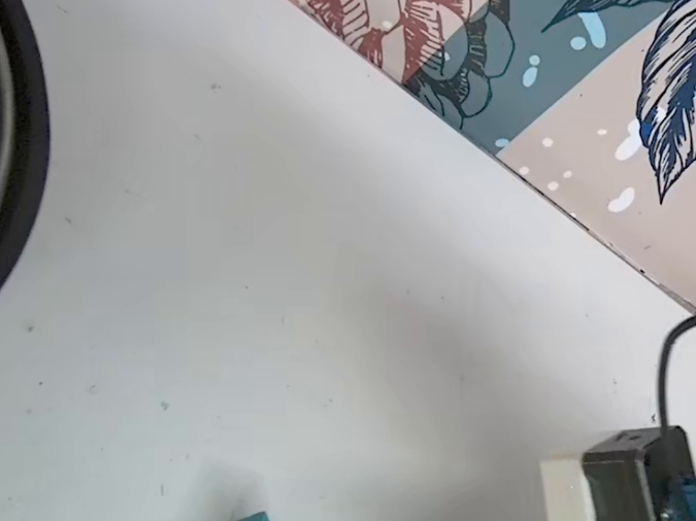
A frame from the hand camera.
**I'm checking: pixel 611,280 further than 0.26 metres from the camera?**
Yes.

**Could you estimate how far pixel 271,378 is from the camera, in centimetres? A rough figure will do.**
Around 34 centimetres.

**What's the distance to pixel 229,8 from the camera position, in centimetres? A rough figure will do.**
It's 41 centimetres away.

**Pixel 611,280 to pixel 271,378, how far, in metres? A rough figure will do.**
0.33 metres or so.

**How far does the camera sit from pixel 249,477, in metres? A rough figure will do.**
0.32 metres.

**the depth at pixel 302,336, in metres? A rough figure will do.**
The camera is 0.36 metres from pixel 302,336.

